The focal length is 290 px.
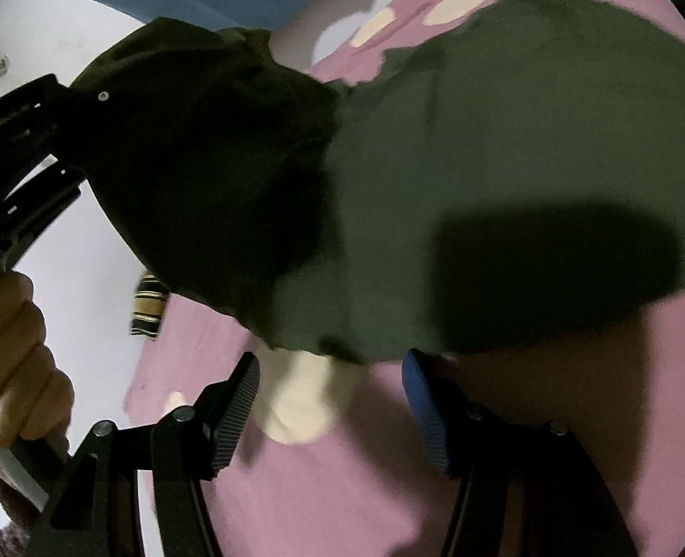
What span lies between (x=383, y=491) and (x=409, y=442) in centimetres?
2.4

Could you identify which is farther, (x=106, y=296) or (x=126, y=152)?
(x=106, y=296)

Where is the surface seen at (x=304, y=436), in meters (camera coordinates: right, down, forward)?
(-0.020, 0.085, 0.140)

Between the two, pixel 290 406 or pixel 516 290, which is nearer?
pixel 516 290

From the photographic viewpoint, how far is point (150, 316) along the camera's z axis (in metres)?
0.681

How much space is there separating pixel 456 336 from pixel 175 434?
0.328ft

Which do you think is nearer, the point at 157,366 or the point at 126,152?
the point at 126,152

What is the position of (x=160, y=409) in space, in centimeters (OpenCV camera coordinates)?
(-29.2, 21.1, 37.0)

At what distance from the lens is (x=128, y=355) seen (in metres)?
0.889

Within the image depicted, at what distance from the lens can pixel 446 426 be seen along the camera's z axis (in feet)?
0.211

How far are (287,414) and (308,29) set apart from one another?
86.7 cm

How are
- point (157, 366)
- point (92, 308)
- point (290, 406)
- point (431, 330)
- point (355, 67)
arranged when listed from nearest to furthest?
point (431, 330)
point (290, 406)
point (355, 67)
point (157, 366)
point (92, 308)

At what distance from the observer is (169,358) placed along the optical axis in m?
0.426

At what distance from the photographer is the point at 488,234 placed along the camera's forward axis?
0.317 ft

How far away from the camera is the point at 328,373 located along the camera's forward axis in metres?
0.150

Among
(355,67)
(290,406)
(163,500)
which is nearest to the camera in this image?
(163,500)

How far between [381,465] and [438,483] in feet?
0.090

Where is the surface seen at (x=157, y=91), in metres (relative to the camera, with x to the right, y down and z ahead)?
(-0.092, -0.094, 0.102)

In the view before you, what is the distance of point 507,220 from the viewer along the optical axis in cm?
9.2

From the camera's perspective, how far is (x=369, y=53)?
332 mm

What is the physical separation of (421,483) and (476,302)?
71mm

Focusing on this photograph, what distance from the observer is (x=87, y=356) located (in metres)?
0.760

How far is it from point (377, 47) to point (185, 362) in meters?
0.522
